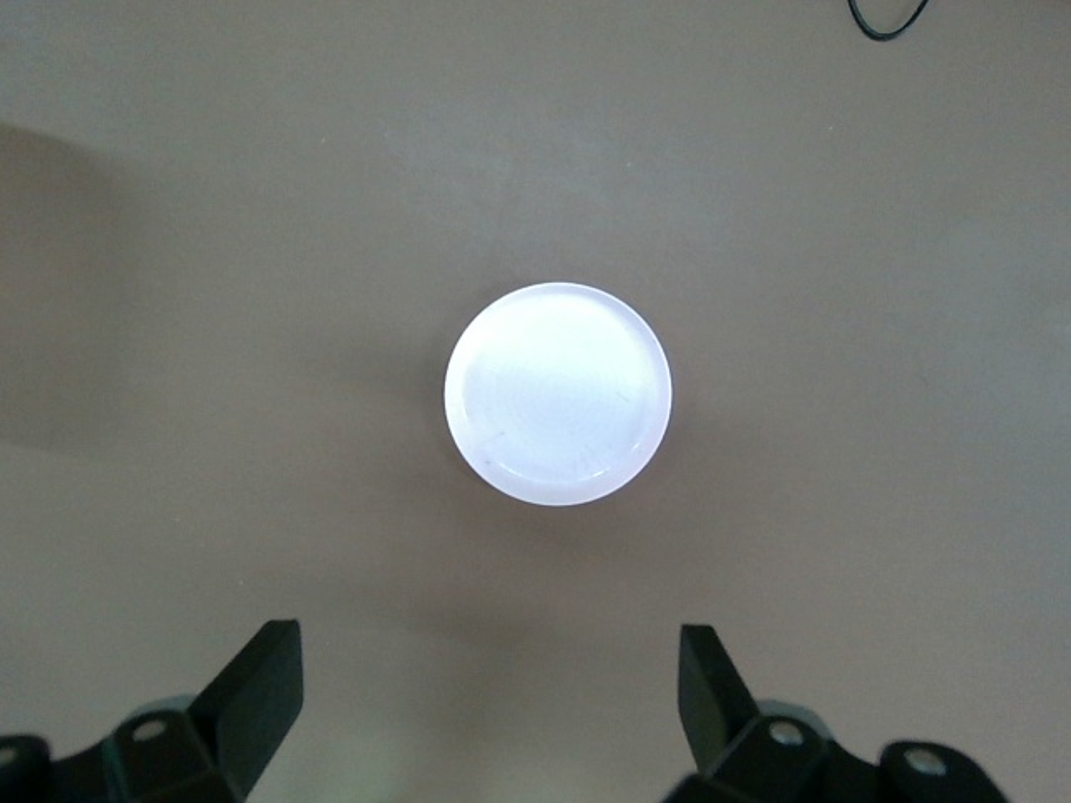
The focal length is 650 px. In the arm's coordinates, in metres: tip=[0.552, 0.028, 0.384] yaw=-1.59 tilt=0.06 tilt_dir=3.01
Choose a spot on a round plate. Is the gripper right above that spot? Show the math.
Round plate: at (559, 388)
Spot straight below the gripper: (525, 396)
Gap right in the picture ≈ 0.029 m
Gap up in the picture ≈ 0.006 m
Picture right, in the arm's axes = (cos(yaw), sin(yaw)) = (cos(-1.59), sin(-1.59)) = (-0.019, -1.000)
Picture up, in the arm's axes = (-sin(yaw), cos(yaw)) = (1.000, -0.019)
Move = gap right × picture right + gap up × picture up = 0.029 × (-0.019, -1.000) + 0.006 × (1.000, -0.019) = (0.005, -0.029) m
Target = tip + move = (0.552, 0.028) + (0.005, -0.029) = (0.557, -0.001) m
Distance to move = √(0.005² + (-0.029)²) = 0.029 m
Lined up (within 0.02 m)? 0.029 ≥ 0.02, so no
